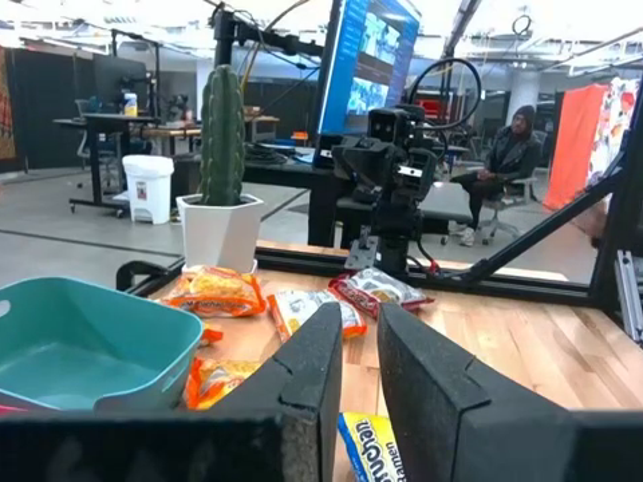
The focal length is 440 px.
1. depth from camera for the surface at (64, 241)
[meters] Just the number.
3.39
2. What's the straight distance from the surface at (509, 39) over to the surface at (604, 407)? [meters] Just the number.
5.14
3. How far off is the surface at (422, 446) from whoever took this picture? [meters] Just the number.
0.07
